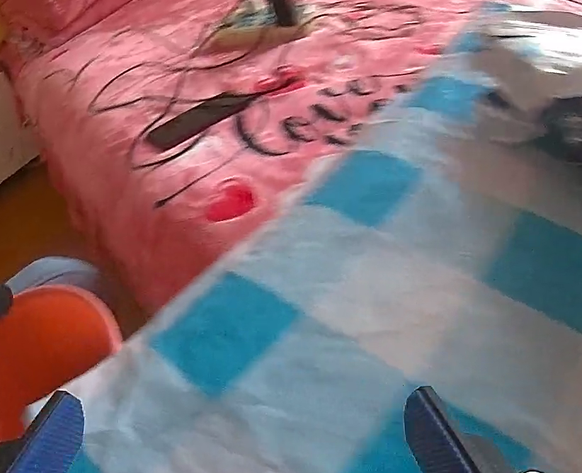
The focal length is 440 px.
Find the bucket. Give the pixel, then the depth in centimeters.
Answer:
(32,346), 35.6 centimeters

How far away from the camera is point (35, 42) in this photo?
1258mm

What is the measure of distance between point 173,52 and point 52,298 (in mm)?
592

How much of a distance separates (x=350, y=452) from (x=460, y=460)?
74mm

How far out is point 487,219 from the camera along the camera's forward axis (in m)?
0.206

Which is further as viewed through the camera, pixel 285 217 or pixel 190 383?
pixel 285 217

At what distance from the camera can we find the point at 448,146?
250 mm

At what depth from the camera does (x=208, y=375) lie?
0.583 ft

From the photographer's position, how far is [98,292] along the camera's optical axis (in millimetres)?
462

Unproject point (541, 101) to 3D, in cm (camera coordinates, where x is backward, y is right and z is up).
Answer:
(-19.9, 13.5, 7.4)

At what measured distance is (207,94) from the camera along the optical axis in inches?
23.52

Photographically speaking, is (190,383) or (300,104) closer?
(190,383)

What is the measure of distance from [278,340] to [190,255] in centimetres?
21.2

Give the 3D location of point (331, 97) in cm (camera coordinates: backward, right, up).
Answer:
(-51.4, 5.1, 17.0)

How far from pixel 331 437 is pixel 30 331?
328 mm

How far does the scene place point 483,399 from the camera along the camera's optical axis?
146mm

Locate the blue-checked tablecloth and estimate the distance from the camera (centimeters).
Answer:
[386,374], 16.3 centimeters

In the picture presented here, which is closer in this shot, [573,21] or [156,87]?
[573,21]

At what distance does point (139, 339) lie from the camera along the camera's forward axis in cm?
20.9
